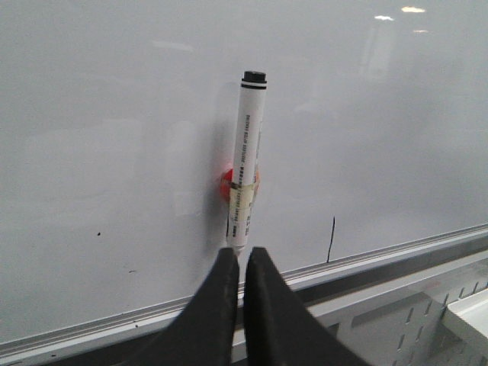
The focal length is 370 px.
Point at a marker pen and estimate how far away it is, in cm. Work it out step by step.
Pixel: (253, 85)
Edges: (233, 161), (256, 164)
Size in the image = sqrt((256 - 233)^2 + (164 - 161)^2) = 23 px
Actual size: about 1.4 cm
Distance from the camera = focal length * actual size / size in the image = 370 * 1.4 / 23 = 22.5 cm
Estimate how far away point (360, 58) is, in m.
0.283
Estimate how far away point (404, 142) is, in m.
0.347
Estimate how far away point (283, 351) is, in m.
0.065
